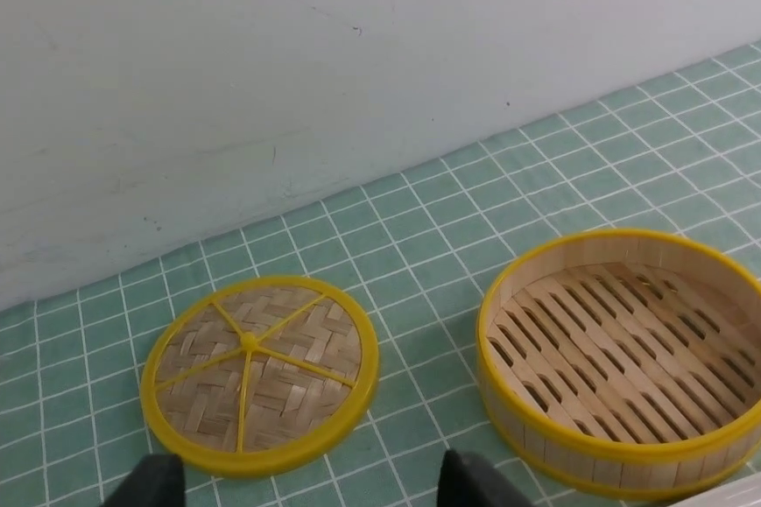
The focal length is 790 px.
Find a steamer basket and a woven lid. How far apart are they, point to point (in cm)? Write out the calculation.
Steamer basket: at (636, 341), depth ~ 66.1 cm
Woven lid: at (258, 383), depth ~ 71.4 cm
Difference across the image ~ 31.8 cm
Depth difference = 71.4 - 66.1 = 5.3 cm
Distance = sqrt(difference across the image**2 + depth difference**2) = sqrt(31.8**2 + 5.3**2) = 32.2 cm
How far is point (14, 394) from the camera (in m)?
0.823
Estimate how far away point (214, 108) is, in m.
0.809
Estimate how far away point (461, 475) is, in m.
0.110
